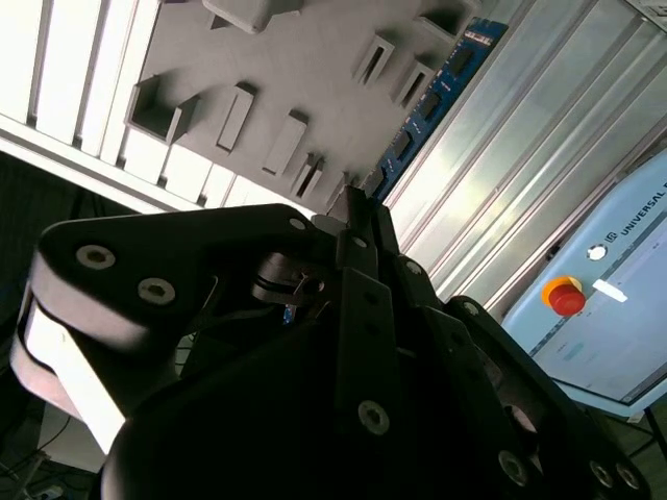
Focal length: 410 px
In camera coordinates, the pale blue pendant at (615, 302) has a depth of 40.5 cm.
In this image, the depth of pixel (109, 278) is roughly 7.0 cm.
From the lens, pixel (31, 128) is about 36.3 cm away.
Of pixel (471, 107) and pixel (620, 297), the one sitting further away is pixel (620, 297).
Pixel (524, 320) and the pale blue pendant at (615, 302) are 9.0 cm apart.
